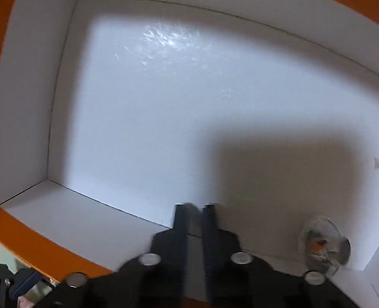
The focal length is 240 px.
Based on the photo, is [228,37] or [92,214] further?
[92,214]

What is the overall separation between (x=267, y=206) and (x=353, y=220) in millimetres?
59

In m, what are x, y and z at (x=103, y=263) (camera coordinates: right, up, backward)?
(-0.043, -0.055, -0.105)

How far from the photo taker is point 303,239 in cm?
12.2

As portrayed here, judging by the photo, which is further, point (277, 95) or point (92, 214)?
point (92, 214)

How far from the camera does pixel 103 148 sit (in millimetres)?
139

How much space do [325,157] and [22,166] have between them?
0.185 m

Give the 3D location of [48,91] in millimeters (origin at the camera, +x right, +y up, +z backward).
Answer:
(-92, 41, -132)

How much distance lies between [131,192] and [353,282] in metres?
0.161

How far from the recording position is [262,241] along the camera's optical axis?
13.5 cm

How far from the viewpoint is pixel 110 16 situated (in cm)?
11.8

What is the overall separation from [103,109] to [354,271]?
0.202m

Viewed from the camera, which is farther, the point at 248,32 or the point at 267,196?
the point at 267,196

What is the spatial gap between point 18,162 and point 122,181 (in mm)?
72

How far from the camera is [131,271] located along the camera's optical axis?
7.5 centimetres

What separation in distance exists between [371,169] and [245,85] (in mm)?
90

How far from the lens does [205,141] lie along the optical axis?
0.128 m

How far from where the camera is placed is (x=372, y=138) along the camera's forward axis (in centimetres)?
10.6

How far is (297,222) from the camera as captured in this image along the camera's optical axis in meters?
0.127

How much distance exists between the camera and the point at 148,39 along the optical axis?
0.390ft

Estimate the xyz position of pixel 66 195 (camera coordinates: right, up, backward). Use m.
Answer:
(-0.084, -0.028, -0.146)
